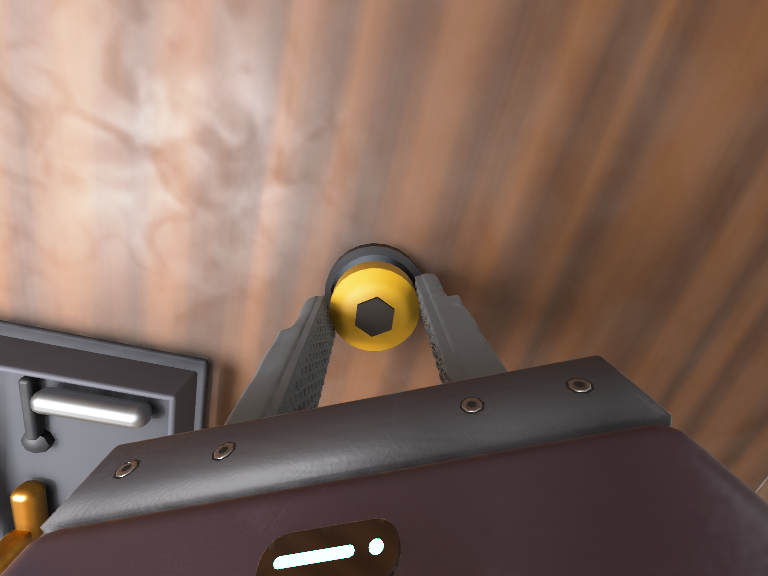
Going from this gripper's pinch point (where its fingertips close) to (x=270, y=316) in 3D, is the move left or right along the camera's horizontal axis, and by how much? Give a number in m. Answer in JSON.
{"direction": "left", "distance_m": 0.067}

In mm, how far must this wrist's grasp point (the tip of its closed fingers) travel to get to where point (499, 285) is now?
82

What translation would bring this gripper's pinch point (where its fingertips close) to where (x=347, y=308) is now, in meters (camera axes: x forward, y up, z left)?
(-0.013, -0.001, 0.013)

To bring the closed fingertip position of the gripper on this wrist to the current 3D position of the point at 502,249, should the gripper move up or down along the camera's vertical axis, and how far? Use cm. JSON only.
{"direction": "up", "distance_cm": 3.3}

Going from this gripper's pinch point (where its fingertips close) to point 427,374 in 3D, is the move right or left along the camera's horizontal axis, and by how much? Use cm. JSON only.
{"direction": "right", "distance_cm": 3.5}

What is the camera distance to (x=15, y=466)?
244mm

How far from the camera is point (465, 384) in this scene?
2.84 inches

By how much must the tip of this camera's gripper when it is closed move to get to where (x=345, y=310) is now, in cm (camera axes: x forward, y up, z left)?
(-1.2, -0.2, 1.4)

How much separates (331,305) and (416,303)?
4.5cm

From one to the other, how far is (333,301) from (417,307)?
44mm

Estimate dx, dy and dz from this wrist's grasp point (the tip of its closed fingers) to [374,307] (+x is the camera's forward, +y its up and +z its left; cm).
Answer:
(-1.5, 0.0, -0.1)

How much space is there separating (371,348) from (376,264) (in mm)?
46

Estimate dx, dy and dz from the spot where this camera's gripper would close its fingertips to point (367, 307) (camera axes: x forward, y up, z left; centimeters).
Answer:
(-1.5, 0.0, 0.3)

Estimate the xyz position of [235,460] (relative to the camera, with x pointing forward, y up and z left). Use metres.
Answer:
(0.065, -0.033, 0.029)

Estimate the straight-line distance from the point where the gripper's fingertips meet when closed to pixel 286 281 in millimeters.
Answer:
60

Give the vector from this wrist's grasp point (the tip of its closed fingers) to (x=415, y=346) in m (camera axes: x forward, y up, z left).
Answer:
(0.039, -0.029, -0.026)

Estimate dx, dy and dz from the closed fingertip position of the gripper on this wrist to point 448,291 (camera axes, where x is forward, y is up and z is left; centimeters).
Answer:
(2.6, 0.7, -4.6)

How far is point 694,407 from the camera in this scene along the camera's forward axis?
245 mm

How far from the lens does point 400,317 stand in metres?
0.175

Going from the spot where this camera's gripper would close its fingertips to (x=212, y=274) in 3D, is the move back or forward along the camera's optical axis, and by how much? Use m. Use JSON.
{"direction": "forward", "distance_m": 0.019}
